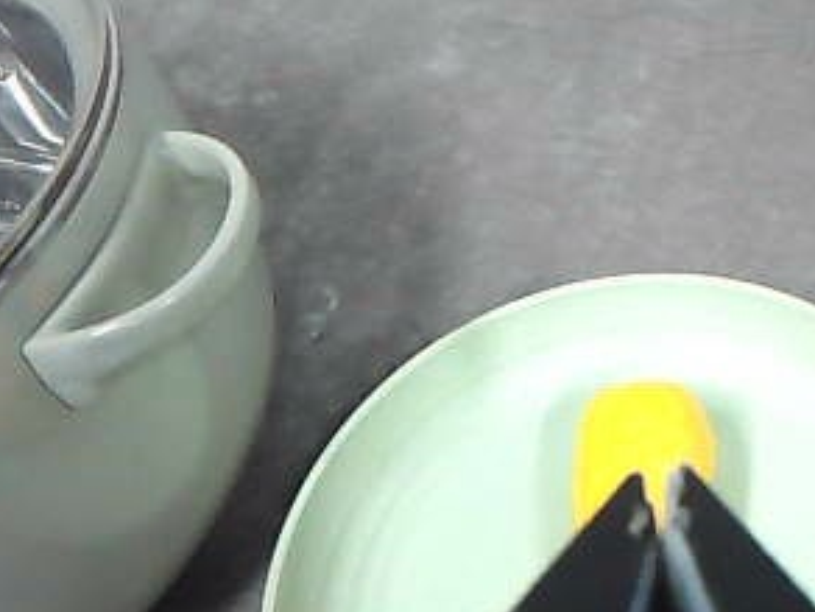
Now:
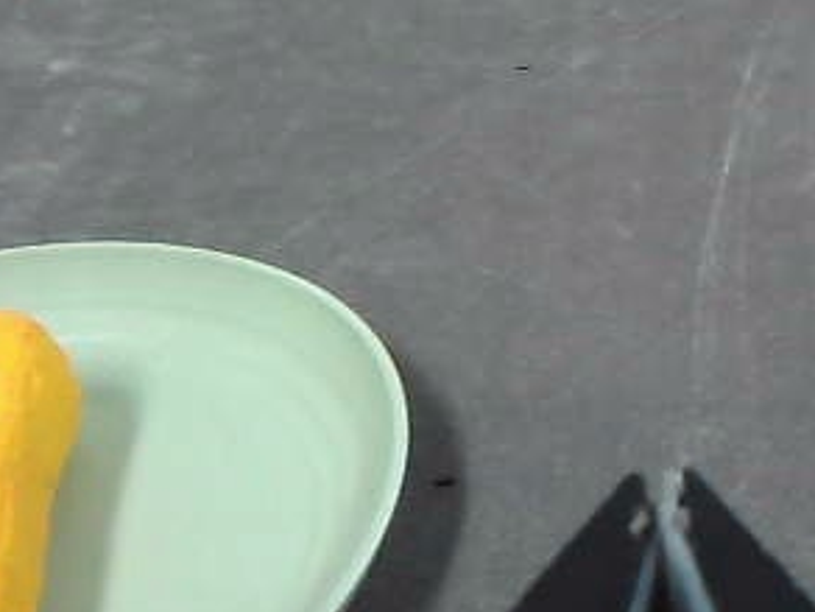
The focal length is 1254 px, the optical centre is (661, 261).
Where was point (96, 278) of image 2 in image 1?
[708, 307]
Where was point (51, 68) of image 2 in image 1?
out of view
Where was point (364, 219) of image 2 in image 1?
out of view
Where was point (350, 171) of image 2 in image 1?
out of view
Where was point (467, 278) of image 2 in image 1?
out of view
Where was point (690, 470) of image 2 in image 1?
out of view
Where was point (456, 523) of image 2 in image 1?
out of view
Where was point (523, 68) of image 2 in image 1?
out of view
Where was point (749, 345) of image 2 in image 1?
out of view
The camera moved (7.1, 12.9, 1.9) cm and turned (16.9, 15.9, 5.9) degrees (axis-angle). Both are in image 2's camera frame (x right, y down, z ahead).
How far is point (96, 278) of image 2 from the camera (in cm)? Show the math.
In image 1: (708, 307)
Lens distortion: small
Corrected for the turn = (708, 307) rotated by (-16.9, -15.9, -5.9) degrees = (370, 715)
Shift in y = 715 - 278 = 437 px
Pixels from centre = 715 - 261 = 454 px
Depth = (focal length · move down - pixels from centre · move ahead) / shift = (1254 · 12.9 - 454 · 1.9) / 437 = (16176.6 - 862.6) / 437 = 15314 / 437 = 35.0 cm
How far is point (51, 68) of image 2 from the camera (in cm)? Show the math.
In image 1: out of view, so can't triangulate
Estimated depth ≈ 51.0 cm
